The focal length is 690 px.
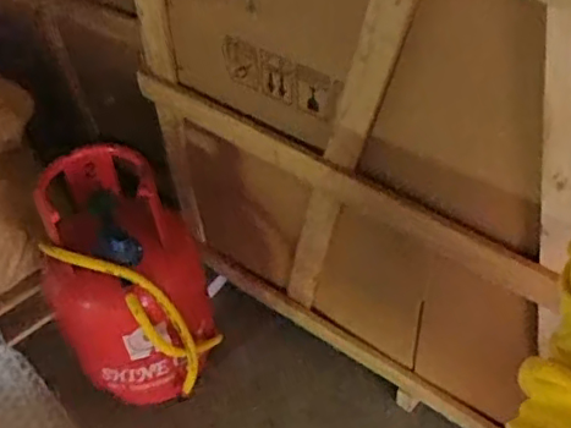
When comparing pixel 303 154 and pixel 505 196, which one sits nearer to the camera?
pixel 505 196

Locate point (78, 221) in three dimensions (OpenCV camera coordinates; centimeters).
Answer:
(-34.2, 1.3, 116.2)

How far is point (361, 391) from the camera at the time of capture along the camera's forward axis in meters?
1.48

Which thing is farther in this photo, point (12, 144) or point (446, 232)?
point (12, 144)

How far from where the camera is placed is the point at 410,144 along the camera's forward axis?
40.00 inches

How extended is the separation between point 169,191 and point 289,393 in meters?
0.51

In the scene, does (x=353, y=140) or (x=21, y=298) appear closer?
(x=353, y=140)

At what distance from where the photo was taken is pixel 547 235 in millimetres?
950

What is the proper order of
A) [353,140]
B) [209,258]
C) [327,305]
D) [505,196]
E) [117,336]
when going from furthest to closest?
[209,258] → [327,305] → [117,336] → [353,140] → [505,196]

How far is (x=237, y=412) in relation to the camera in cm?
147.8

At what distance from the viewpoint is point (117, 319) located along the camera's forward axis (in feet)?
4.21

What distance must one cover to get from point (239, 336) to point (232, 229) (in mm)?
275

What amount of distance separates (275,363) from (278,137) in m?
0.60

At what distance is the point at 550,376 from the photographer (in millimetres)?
365

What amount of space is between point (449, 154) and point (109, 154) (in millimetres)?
591

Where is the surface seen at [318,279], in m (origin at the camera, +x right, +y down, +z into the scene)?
(0.066, 0.132, 1.395)

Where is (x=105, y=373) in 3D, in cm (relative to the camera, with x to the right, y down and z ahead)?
(-35.2, 31.3, 137.4)

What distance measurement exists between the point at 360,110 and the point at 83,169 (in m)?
0.50

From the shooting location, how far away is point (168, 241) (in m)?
1.24

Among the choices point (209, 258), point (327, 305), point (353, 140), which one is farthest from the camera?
point (209, 258)

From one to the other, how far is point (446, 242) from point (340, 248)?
31.1 centimetres

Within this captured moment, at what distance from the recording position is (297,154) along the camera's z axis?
3.731ft

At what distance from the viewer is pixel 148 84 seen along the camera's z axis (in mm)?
1343
